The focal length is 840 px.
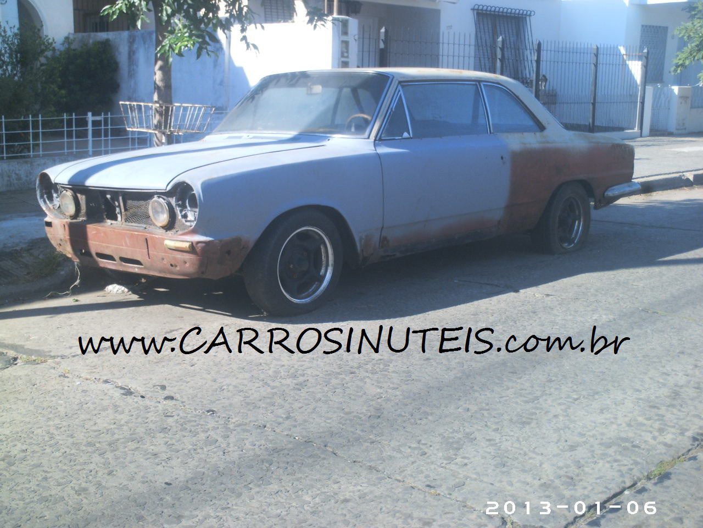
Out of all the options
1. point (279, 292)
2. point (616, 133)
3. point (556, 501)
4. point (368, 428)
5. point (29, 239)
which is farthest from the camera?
point (616, 133)

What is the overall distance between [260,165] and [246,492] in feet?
8.27

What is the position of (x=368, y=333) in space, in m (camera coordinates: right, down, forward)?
(0.11, 0.43, 5.30)

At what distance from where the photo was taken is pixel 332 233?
5668mm

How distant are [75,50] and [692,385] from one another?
1436cm

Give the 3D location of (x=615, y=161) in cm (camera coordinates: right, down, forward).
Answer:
(247, -96, 789)

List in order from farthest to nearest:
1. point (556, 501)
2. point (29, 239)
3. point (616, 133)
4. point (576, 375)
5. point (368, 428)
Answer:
point (616, 133) > point (29, 239) > point (576, 375) > point (368, 428) > point (556, 501)

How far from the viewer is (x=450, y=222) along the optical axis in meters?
6.46

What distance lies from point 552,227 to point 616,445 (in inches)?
154

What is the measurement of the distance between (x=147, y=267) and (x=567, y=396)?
8.78 ft

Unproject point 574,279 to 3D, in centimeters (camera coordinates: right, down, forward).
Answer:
(178, 12, 671)

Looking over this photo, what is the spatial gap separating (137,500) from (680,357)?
3207 mm

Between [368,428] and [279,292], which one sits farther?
[279,292]

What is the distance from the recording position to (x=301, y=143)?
6.02 metres

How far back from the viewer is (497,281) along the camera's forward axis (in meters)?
6.66

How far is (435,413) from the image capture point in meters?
4.06

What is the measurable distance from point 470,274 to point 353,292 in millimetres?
1149

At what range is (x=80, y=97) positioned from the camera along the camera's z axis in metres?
16.0

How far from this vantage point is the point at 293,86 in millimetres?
6621

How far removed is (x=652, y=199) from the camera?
37.9 ft

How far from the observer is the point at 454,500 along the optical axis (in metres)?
3.21

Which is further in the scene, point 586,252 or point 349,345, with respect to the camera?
point 586,252

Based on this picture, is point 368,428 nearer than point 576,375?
Yes
